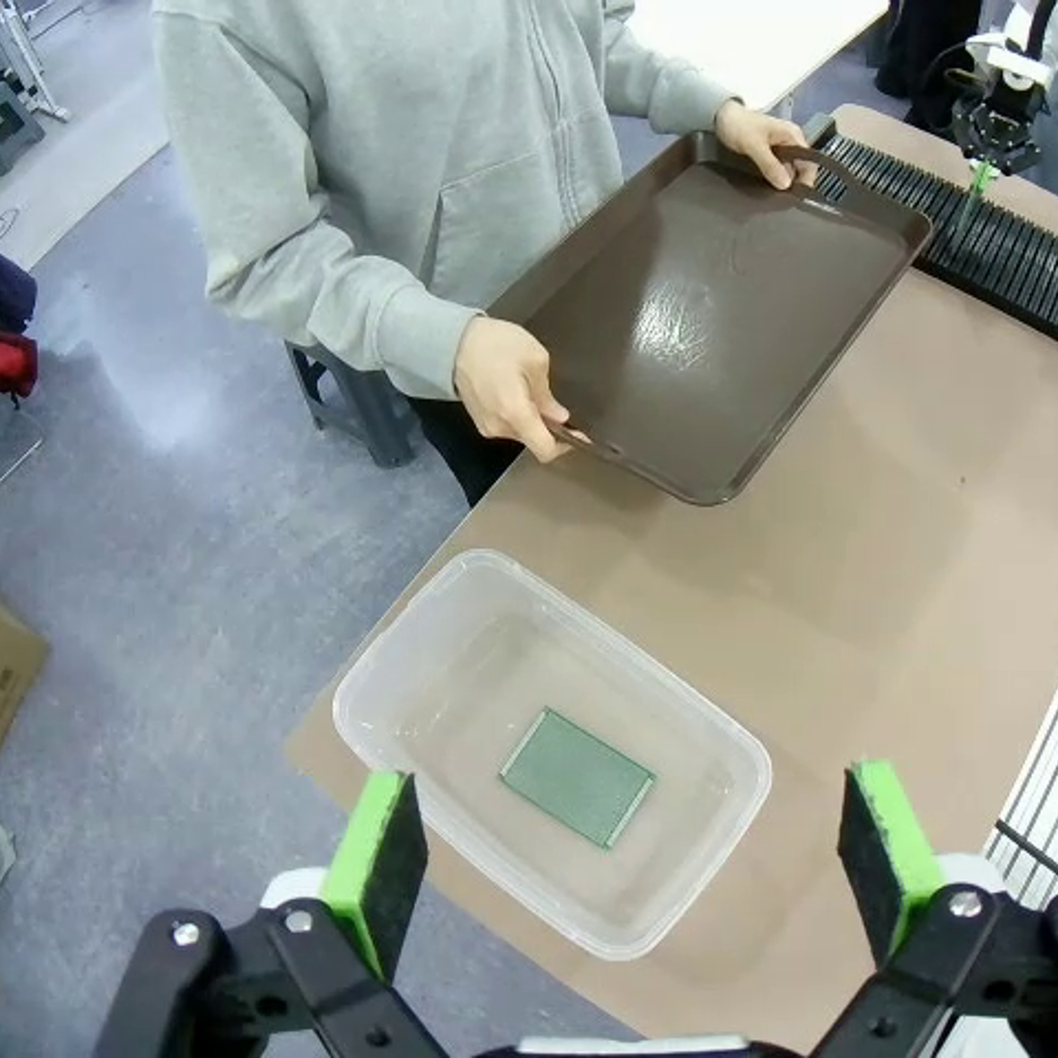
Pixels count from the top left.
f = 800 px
How far apart, point to point, are the tub seen at (446, 682) and the rack seen at (984, 210)? Answer in a sentence. -> Taking depth into account, the tub and the rack are 90.9 centimeters apart.
Hey, how wide's the tub? Tell me briefly. -> The tub has a width of 21.2 centimeters.
closer one? the tray / the rack
Answer in a sentence. -> Of the tray and the rack, the shallower in depth is the tray.
